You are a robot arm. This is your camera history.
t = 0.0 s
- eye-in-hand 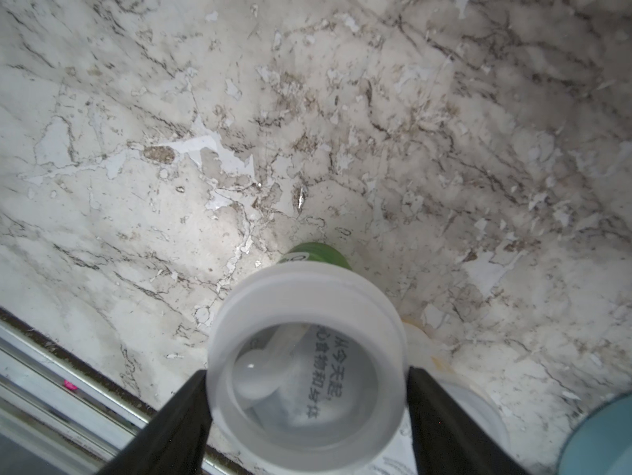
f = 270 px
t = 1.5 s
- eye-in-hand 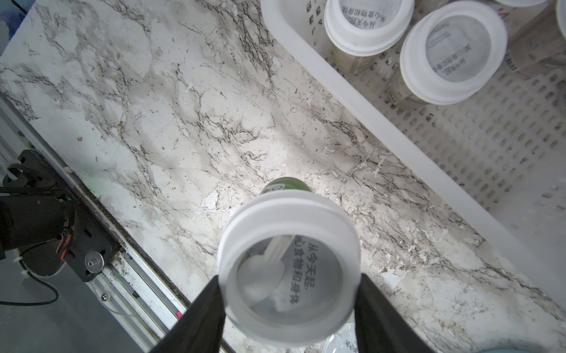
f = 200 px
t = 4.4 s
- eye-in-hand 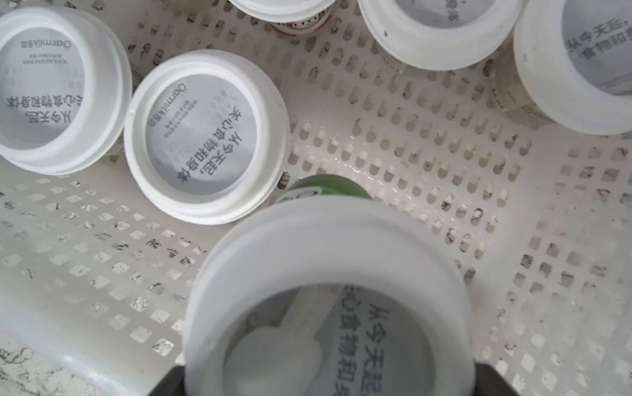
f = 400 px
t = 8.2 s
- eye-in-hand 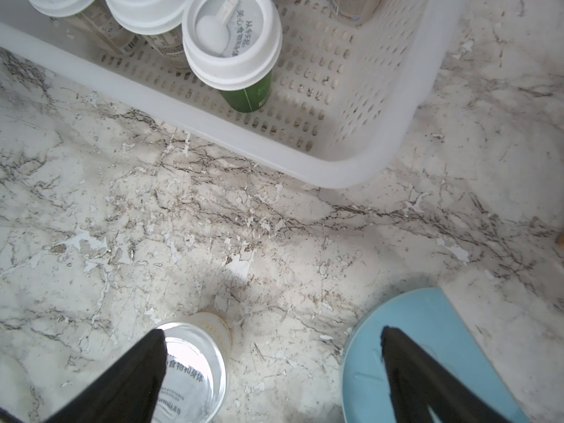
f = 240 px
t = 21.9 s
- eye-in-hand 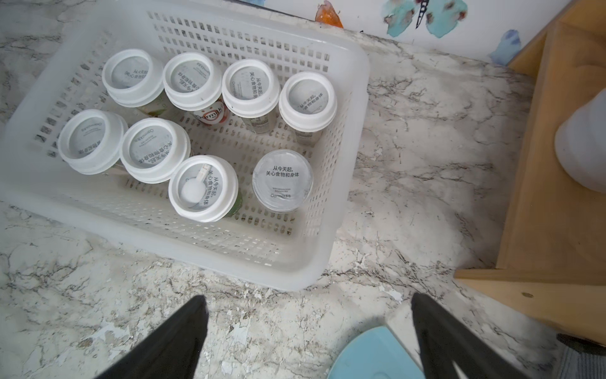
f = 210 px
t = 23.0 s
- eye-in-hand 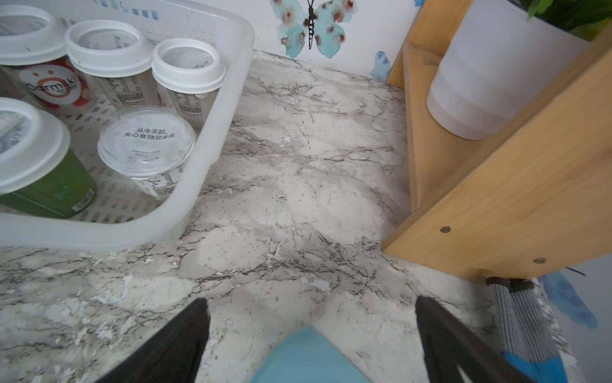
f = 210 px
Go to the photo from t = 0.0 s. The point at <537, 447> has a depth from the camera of 0.187 meters.
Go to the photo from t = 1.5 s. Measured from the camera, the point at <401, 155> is 0.142 meters away.
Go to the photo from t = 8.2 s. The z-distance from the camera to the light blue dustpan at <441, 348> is 0.217 meters.
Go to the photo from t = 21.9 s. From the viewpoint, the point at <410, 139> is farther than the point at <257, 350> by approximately 0.073 meters.
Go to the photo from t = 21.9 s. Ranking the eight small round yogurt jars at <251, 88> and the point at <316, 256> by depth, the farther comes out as the eight small round yogurt jars at <251, 88>.
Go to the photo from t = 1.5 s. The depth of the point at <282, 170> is 0.259 meters.
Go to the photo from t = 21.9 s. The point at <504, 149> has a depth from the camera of 0.331 meters.
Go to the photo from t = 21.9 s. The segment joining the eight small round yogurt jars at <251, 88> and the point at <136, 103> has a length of 0.143 meters.
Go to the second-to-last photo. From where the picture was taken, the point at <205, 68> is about 0.265 meters away.
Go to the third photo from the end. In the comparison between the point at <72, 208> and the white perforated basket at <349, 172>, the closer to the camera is the white perforated basket at <349, 172>.
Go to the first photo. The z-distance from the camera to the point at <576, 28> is 0.122 meters.
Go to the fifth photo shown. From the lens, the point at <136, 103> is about 0.260 meters away.
